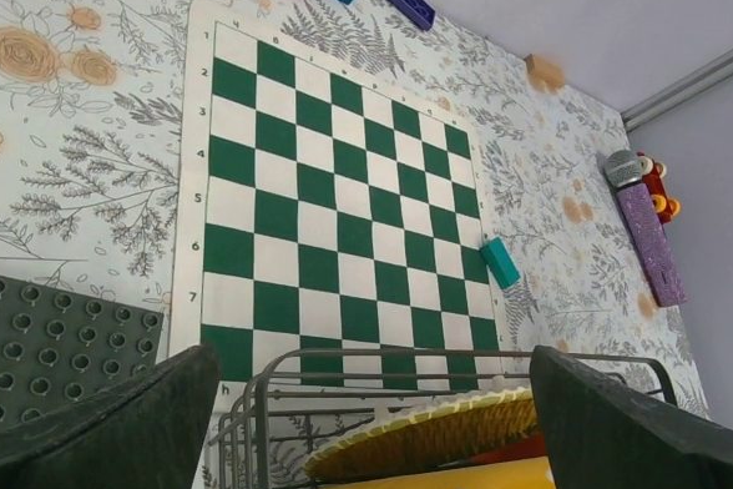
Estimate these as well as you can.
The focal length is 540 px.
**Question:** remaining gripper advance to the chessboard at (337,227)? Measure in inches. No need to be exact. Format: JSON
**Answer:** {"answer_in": 10}

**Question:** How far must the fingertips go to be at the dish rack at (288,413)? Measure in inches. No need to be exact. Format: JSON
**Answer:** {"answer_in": 9}

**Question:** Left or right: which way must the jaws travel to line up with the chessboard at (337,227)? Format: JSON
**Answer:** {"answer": "left"}

